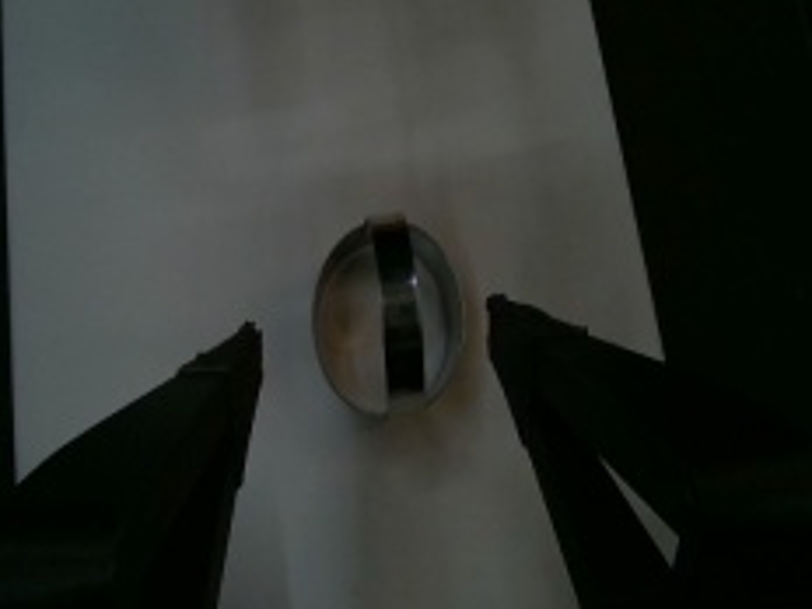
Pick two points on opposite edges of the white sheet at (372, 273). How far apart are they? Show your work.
Physical size ~ 29.6 cm
Edges: (12, 286), (642, 264)
Apparent size = sqrt((642 - 12)**2 + (286 - 264)**2) = 630 px
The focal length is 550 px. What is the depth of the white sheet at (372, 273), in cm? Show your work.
Depth = focal length * physical size / apparent size = 550 * 29.6 / 630 = 25.8 cm
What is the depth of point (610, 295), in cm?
25.8
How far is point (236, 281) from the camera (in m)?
0.256
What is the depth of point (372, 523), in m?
0.240
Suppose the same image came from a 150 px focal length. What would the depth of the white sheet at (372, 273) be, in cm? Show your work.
Depth = focal length * physical size / apparent size = 150 * 29.6 / 630 = 7.0 cm
